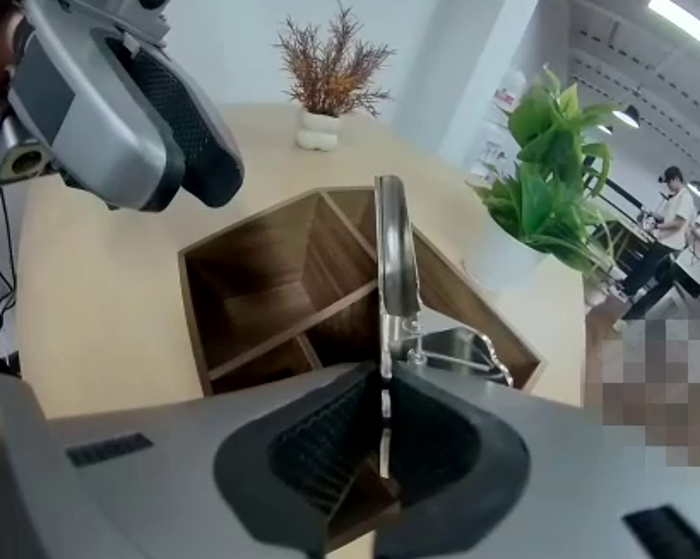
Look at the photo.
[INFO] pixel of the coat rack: Not found
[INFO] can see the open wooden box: Yes
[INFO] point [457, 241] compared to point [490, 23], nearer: Point [457, 241]
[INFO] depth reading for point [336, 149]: 55.7 centimeters
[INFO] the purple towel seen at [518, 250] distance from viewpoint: Not in frame
